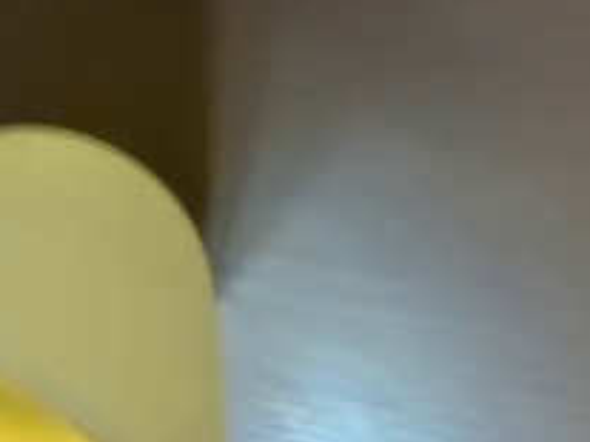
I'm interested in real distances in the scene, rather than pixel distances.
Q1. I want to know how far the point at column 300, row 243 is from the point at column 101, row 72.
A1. 0.046 m

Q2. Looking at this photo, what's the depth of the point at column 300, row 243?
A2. 0.166 m

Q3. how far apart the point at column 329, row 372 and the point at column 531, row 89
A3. 0.062 m

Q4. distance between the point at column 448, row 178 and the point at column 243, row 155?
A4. 0.035 m

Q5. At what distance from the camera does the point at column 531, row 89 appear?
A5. 0.158 m

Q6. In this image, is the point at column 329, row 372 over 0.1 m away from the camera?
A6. Yes

